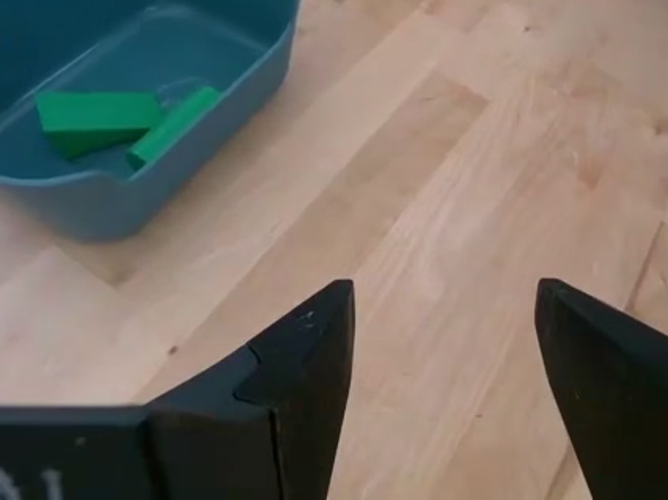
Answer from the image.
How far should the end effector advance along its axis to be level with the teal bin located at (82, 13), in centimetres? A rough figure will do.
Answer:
Approx. 24 cm
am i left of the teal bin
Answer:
No
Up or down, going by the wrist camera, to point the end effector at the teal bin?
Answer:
Up
